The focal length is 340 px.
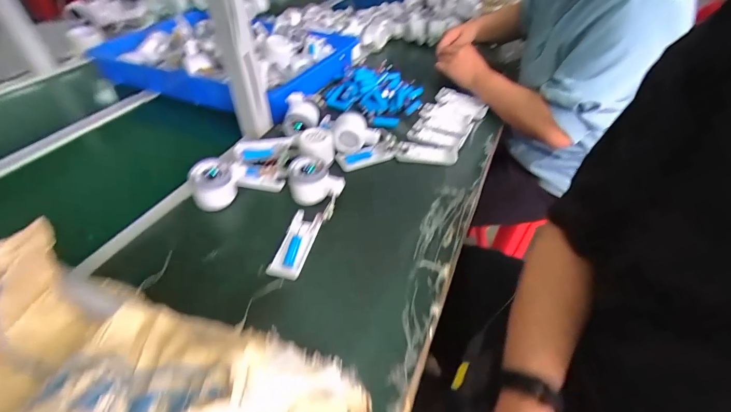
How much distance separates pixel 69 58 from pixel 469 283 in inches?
48.62

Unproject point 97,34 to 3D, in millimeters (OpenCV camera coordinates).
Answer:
(-773, -495, 990)

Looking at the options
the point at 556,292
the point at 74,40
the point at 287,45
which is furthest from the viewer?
the point at 74,40

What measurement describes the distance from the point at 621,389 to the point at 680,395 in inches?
1.50

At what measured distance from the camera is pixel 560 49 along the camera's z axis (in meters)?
0.674

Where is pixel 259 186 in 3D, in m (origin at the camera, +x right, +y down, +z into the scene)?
(-0.173, -0.033, 0.560)

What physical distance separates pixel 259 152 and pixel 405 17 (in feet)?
2.376

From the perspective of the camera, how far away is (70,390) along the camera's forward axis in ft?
0.678

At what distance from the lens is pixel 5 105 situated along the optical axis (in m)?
0.919

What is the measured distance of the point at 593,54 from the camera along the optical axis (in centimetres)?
57.6

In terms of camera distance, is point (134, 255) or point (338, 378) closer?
point (338, 378)

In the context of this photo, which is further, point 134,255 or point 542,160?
point 542,160

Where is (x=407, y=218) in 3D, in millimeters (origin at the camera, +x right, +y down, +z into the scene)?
(81, 25, 669)

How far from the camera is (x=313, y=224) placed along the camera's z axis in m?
0.490

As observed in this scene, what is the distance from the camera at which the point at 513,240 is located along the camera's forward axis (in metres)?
1.105

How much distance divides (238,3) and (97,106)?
29.45 inches

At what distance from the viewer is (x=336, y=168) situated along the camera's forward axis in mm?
597

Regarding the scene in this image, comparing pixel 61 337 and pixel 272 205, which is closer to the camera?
pixel 61 337

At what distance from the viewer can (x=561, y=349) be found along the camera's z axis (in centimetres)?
36.1

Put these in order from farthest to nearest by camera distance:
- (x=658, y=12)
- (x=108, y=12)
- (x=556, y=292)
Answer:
(x=108, y=12)
(x=658, y=12)
(x=556, y=292)

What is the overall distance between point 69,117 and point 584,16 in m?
1.325

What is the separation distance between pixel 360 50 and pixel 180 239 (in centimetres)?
69.6

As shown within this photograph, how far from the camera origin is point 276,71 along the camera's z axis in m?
0.730
